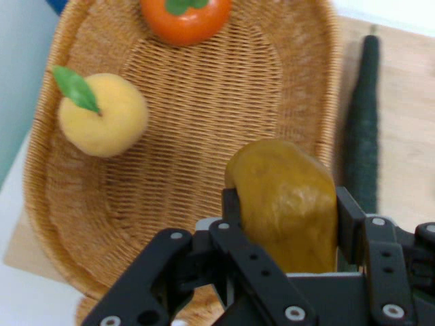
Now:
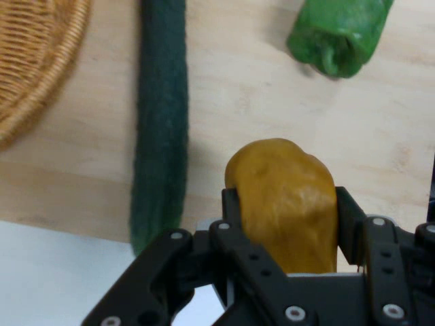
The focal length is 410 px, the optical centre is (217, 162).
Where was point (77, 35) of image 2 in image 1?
hidden
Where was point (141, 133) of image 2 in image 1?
hidden
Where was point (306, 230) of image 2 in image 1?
moved
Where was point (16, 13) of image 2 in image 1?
hidden
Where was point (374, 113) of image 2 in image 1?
out of view
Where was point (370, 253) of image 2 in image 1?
on the gripper
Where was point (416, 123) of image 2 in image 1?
out of view
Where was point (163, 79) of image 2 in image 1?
hidden
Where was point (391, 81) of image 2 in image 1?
out of view
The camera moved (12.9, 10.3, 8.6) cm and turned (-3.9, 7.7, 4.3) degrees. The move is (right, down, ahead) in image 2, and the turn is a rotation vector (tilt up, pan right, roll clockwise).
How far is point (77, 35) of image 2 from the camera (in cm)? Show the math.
In image 1: hidden, so can't triangulate
Depth by eye ≈ 31.7 cm
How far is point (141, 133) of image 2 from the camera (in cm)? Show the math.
In image 1: hidden, so can't triangulate
Depth by eye ≈ 30.1 cm
